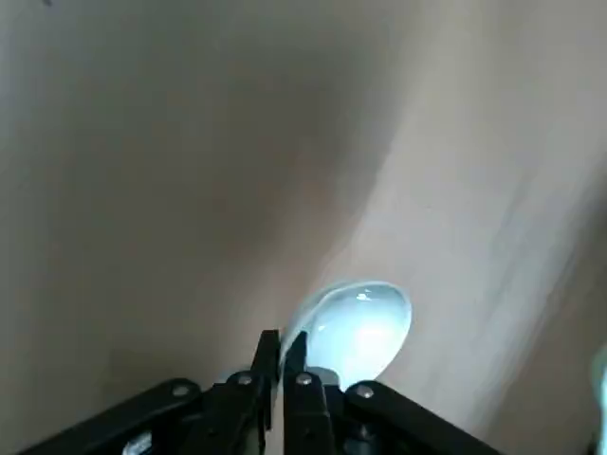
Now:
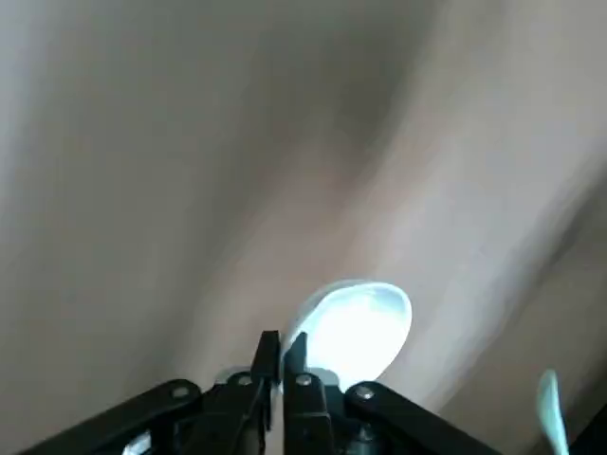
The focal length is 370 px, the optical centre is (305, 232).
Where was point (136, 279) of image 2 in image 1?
[164, 319]
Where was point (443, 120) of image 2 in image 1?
[467, 115]
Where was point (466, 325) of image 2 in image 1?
[508, 327]
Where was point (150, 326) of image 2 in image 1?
[183, 367]
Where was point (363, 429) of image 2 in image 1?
on the gripper
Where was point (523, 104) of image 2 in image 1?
[547, 89]
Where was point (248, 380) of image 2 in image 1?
on the gripper
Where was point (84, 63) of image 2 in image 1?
[92, 97]
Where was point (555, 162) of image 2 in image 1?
[585, 145]
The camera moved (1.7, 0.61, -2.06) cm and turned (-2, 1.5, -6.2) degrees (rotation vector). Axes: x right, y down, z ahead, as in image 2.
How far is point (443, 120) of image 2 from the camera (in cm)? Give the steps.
Same point in image 1: (467, 115)
Lens distortion: small
Without the rotation = (467, 115) rotated by (2, -1.5, 6.2) degrees = (470, 120)
Disparity in x = 470 - 443 = 27 px
Pixels from centre = 470 - 305 = 165 px
Depth = (focal length * move right - pixels from centre * move ahead) / disparity = (370 * 1.7 - 165 * (-2.06)) / 27 = (629 - (-339.9)) / 27 = 968.9 / 27 = 35.9 cm
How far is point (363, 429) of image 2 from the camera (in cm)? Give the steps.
Same point in image 1: it moves with the camera, so can't triangulate
Estimated depth ~ 9.9 cm
